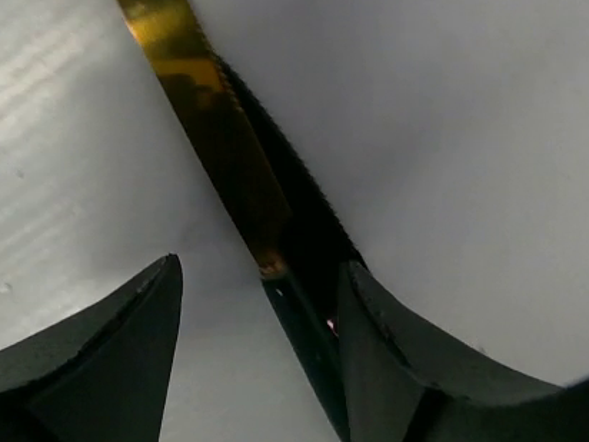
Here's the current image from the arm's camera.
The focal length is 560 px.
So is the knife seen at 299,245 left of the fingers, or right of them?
right
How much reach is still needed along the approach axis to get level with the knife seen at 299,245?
1.0 cm
